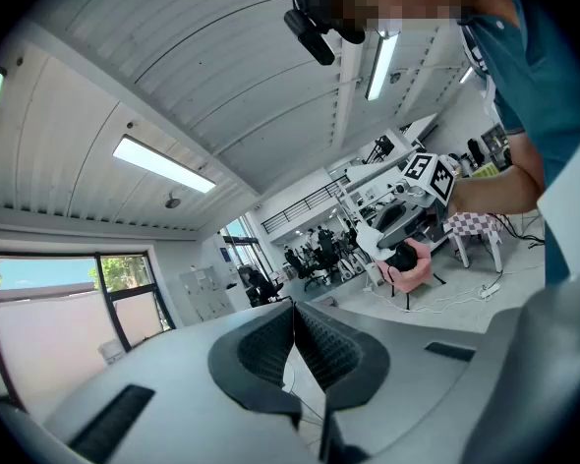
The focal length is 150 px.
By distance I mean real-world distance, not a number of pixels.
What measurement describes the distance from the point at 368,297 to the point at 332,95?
12.030 feet

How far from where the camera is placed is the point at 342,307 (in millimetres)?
2814

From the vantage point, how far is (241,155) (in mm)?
2243

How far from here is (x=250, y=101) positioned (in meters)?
1.428

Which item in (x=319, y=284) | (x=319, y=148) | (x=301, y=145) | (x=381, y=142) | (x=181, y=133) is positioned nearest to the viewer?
(x=181, y=133)

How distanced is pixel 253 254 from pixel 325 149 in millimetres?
5007

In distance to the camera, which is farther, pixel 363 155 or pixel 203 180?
pixel 363 155

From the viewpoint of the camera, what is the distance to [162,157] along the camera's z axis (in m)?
1.101

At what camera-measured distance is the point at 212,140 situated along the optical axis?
1675mm

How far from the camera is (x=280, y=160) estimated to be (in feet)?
9.582

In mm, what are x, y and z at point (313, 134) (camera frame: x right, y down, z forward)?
(441, -1900, 2558)

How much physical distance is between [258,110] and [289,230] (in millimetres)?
5853

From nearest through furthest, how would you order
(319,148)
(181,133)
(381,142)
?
(181,133) → (319,148) → (381,142)

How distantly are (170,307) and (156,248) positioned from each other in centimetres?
121.7

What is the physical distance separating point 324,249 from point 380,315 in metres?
2.420

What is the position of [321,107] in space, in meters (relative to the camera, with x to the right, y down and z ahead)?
(0.513, -2.040, 1.983)

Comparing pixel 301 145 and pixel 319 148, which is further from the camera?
pixel 319 148

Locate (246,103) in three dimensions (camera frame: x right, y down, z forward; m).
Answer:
(-0.534, -1.545, 1.427)

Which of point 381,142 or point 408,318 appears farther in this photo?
point 381,142

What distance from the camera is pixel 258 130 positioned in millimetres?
1920

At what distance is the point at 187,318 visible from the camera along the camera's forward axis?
2156 millimetres

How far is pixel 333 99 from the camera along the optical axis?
1.885m

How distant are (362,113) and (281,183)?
93.15 inches
